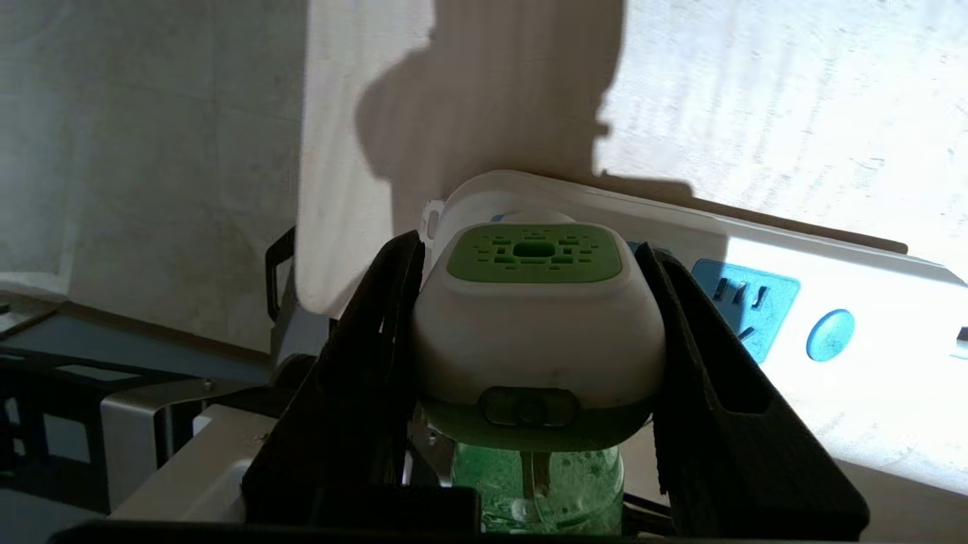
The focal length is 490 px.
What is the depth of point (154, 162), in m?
1.21
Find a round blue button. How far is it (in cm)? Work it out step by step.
Location: (832, 333)
Edge pixels: (814, 359), (847, 310)
Size in the image = √((847 − 814)² + (359 − 310)²) = 59 px
Physical size ≈ 2.3 cm
Distance = focal length × physical size ÷ size in the image = 490 × 2.3 ÷ 59 = 19.1 cm
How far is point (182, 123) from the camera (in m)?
1.15
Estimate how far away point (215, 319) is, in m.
1.39
